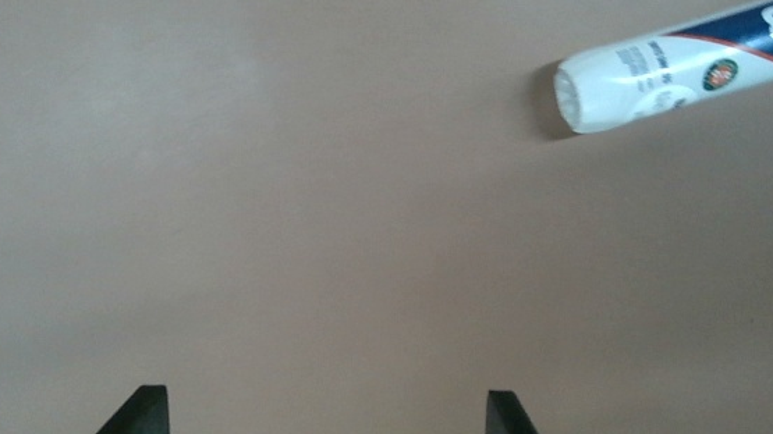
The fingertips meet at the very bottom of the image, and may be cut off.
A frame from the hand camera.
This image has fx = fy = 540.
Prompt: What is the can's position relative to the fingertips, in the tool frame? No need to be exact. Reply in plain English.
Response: Shift 0.27m to the right, 0.16m up and 0.31m forward.

